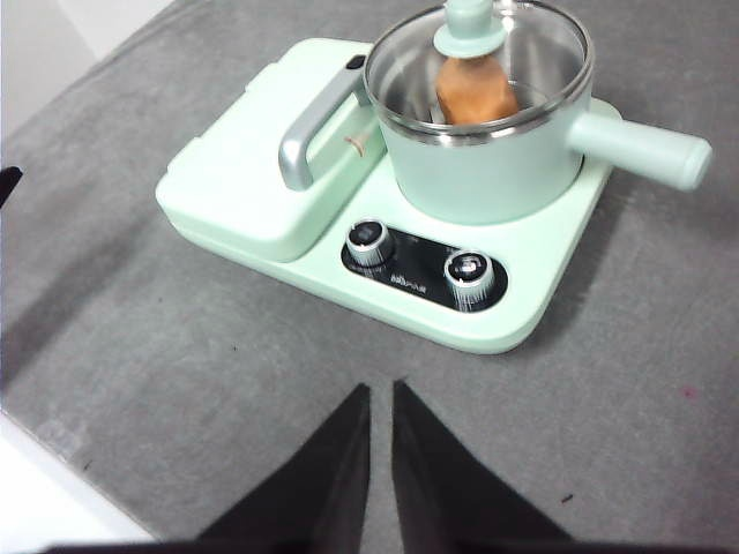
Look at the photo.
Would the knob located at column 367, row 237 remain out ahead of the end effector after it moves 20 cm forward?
Yes
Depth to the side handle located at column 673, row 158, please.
31.7 cm
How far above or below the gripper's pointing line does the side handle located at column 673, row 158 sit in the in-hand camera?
Up by 2.3 cm
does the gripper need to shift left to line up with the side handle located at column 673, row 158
No
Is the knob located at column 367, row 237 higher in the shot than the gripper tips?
Yes
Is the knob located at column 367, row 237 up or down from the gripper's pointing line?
Down
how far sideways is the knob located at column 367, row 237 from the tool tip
Left by 0.9 cm
